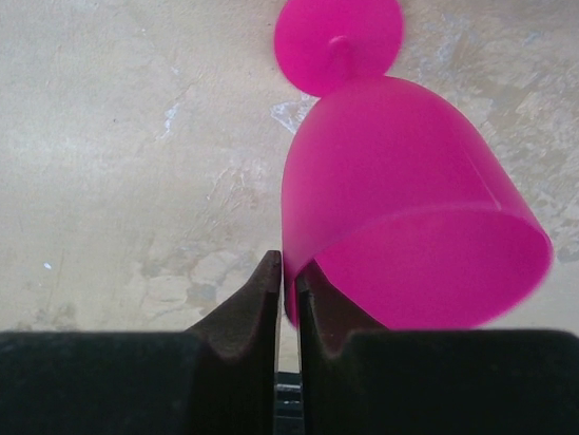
**Please tell me the depth of the point at (280, 80) as seen from the camera. (in m) Answer in JSON.**
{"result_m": 0.261}

**From this vantage point, how far off is the point at (250, 86), in m? Answer in JSON.**
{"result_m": 0.262}

**Is the point at (391, 40) farther from the camera than the point at (440, 292)? Answer in JSON.**
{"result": true}

**Can you tell me which is farther away, the point at (37, 130) or the point at (444, 249)? Answer in JSON.**
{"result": "point at (37, 130)"}

**Give the depth of the point at (406, 35) relative to the camera. (in m) Answer in JSON.**
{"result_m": 0.250}

